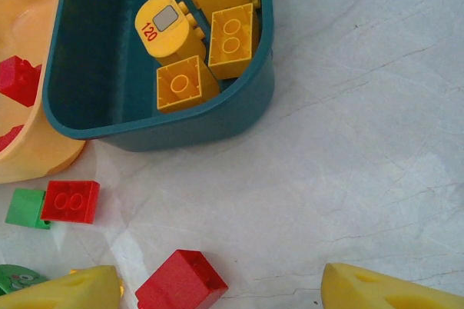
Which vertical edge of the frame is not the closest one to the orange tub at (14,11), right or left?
Right.
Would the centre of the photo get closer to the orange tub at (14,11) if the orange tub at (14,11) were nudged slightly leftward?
No.
